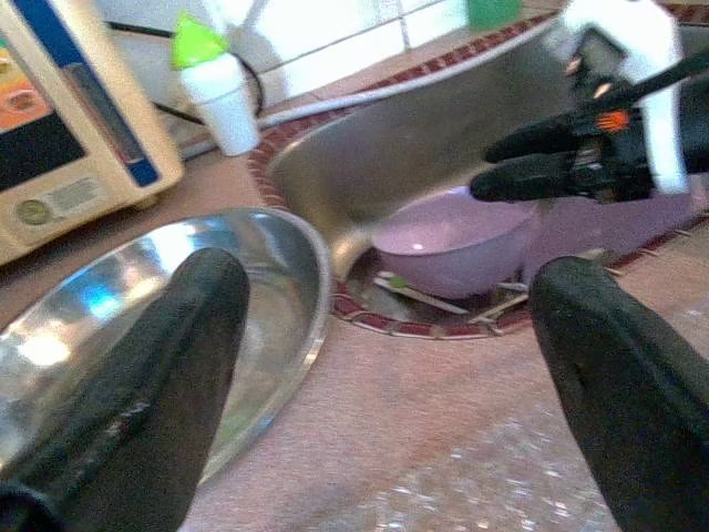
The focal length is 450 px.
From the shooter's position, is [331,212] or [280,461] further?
[331,212]

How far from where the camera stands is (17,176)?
0.289m

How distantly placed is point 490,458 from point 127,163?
0.299 metres

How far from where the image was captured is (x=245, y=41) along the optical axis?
0.449 m

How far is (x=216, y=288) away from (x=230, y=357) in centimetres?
1.5

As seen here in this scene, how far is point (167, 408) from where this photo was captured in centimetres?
6.4

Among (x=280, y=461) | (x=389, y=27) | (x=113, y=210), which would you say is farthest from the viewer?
(x=389, y=27)

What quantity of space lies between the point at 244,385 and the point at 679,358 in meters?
0.170

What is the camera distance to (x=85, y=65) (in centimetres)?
27.9

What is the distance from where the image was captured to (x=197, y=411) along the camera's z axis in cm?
7.2

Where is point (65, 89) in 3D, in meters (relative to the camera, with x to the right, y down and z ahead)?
(-0.185, -0.112, 0.279)

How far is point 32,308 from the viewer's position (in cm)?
22.7

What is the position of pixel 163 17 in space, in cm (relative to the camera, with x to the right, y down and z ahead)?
(-18.1, -23.2, 41.1)

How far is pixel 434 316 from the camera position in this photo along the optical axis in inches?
14.92

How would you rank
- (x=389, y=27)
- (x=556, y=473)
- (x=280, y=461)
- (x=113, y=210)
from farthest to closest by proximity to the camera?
(x=389, y=27) → (x=113, y=210) → (x=280, y=461) → (x=556, y=473)

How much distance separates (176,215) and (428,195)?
0.274 meters

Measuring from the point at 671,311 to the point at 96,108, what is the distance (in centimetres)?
34.0

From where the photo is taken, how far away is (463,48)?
1.557ft

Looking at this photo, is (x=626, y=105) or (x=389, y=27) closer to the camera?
(x=626, y=105)

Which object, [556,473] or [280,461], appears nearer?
[556,473]

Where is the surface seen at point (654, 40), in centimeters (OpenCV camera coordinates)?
(12.0, -9.1, 17.8)

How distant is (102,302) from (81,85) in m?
0.145

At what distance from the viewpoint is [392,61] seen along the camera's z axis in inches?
19.67
